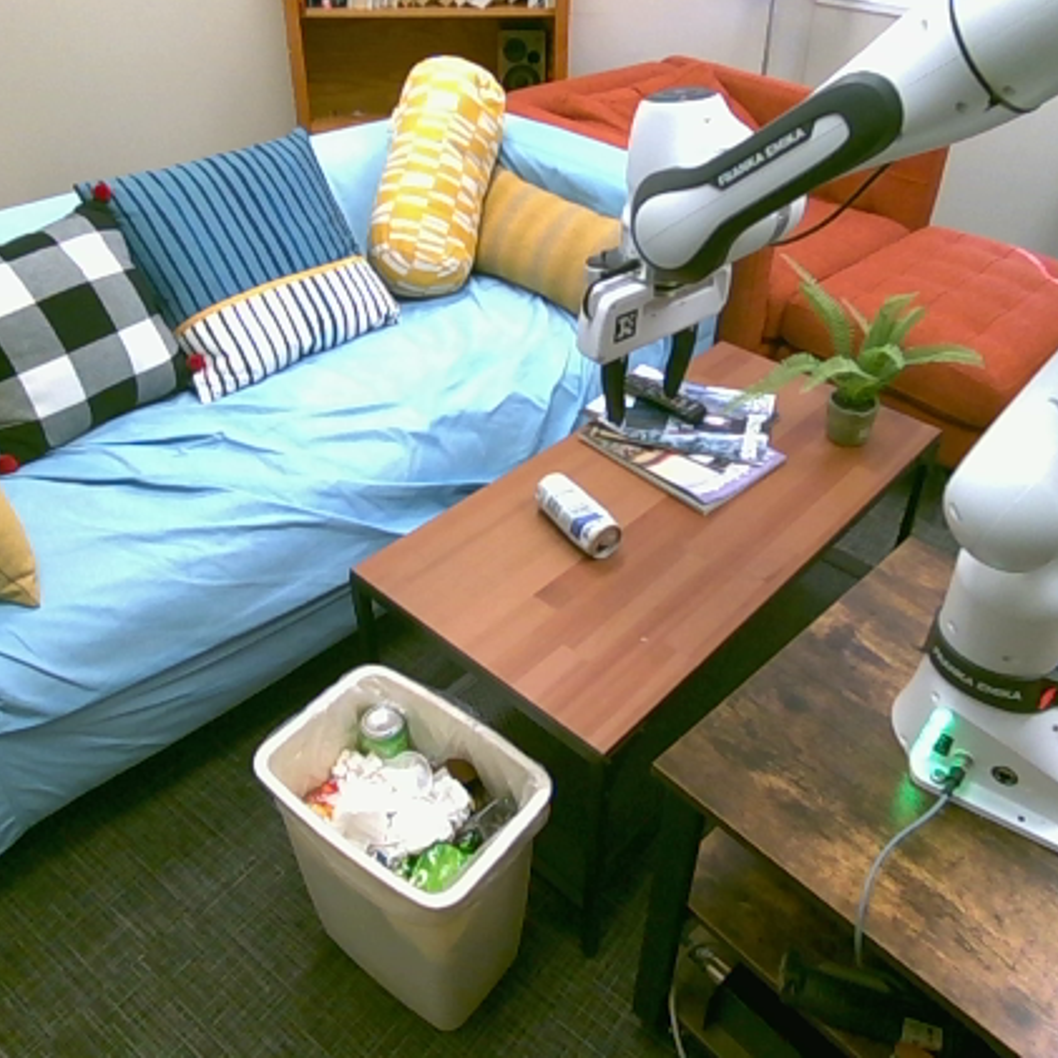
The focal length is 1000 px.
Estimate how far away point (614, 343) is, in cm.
100.3
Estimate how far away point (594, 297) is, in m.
0.972
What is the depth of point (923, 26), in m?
0.696
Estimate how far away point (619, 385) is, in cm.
105.5
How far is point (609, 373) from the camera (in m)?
1.055
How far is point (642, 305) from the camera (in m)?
1.009
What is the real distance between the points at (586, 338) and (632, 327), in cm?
5.0
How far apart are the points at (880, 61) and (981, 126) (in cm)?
8.8
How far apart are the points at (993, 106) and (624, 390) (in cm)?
46.8
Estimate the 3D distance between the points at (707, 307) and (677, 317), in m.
0.049
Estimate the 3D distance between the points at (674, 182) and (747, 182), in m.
0.068
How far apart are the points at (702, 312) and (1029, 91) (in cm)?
44.0
